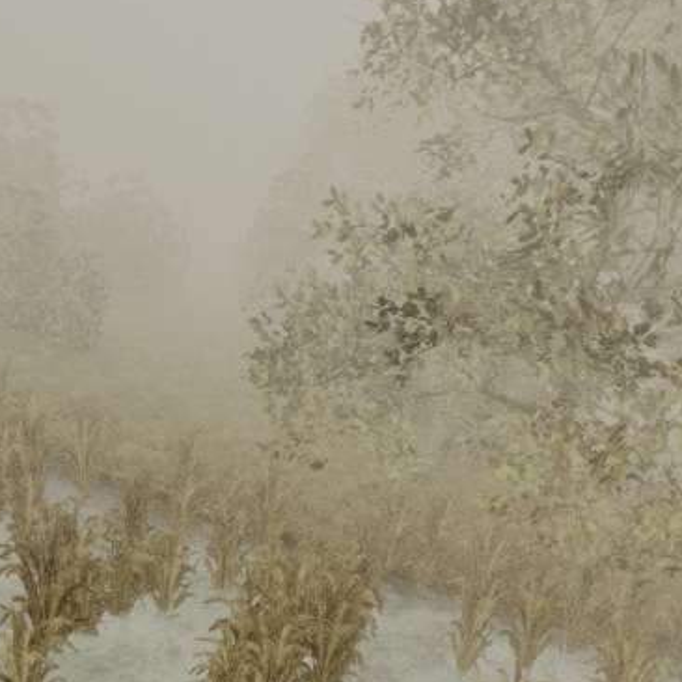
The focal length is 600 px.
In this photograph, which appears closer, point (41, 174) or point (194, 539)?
point (194, 539)

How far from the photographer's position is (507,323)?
5.80m

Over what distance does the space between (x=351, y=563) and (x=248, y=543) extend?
3.50 metres

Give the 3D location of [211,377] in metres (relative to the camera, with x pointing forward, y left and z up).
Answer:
(18.26, 3.83, -1.21)

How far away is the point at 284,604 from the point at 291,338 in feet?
12.9

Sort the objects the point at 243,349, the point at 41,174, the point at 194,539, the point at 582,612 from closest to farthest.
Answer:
the point at 582,612
the point at 194,539
the point at 243,349
the point at 41,174

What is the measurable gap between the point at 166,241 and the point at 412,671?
90.6 feet

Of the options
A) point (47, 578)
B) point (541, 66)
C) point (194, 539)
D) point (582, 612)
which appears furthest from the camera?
point (194, 539)

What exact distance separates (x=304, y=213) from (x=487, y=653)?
18232 mm

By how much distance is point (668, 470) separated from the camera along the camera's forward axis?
680 cm

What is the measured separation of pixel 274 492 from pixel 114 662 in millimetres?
3028

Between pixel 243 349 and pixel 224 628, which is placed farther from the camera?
pixel 243 349

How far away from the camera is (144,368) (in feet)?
60.6

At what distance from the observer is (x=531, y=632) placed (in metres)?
7.28

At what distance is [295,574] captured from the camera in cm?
693

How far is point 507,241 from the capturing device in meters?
7.05

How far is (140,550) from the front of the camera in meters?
7.75

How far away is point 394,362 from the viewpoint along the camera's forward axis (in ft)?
15.7

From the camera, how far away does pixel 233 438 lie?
12.9 m

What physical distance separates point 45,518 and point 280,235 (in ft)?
60.2

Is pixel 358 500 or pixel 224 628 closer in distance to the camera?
pixel 224 628

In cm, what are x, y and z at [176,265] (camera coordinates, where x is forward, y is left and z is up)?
(3143, 813, 353)
